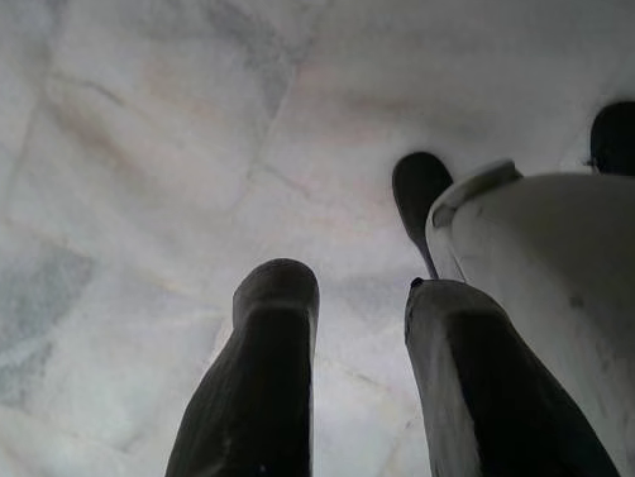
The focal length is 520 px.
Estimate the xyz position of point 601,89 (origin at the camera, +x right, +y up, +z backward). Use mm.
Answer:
(326, 171, -588)

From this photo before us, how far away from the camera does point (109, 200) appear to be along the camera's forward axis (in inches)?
25.79

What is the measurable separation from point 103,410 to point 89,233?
251 mm

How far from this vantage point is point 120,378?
70.5 centimetres

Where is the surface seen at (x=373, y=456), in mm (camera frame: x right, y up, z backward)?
(77, -298, -707)

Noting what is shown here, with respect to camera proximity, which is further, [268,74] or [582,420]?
[268,74]

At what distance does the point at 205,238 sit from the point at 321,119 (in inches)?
8.21

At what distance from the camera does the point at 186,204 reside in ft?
2.13

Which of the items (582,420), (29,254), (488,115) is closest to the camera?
(582,420)

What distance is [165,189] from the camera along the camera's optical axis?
647 mm

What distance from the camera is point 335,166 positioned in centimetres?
62.9

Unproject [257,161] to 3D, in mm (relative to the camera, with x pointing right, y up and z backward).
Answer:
(-74, 95, -632)

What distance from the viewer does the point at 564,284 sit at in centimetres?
13.1

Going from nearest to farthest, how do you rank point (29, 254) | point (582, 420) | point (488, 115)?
point (582, 420), point (488, 115), point (29, 254)

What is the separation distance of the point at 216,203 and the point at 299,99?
0.16 metres

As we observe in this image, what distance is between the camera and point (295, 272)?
3.71 inches

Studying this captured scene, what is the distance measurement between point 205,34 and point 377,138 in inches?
9.37

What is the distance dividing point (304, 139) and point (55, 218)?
0.34 m

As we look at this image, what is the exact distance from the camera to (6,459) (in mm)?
743

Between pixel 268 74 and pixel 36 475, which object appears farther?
pixel 36 475

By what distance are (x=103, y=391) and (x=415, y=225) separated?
48.1 cm

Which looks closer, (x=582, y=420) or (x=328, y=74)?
(x=582, y=420)

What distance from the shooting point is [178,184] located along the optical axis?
64.5 centimetres
